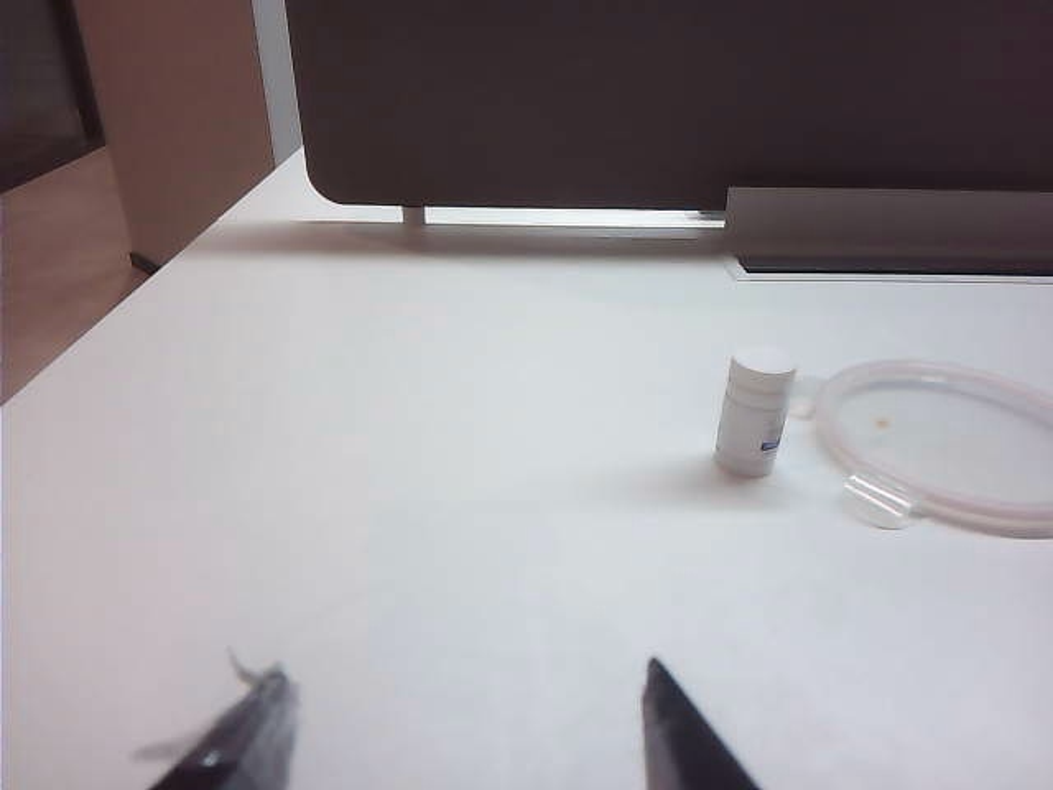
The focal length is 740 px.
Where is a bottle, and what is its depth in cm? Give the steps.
Position in the image: (762, 371)
Edges: (740, 472), (766, 348)
Size in pixels = sqrt((766 - 740)^2 + (472 - 348)^2) = 127 px
Physical size: about 6.8 cm
Depth = focal length * physical size / size in pixels = 740 * 6.8 / 127 = 39.6 cm
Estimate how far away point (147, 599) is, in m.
0.317
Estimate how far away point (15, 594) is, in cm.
31.8
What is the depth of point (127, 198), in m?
2.567
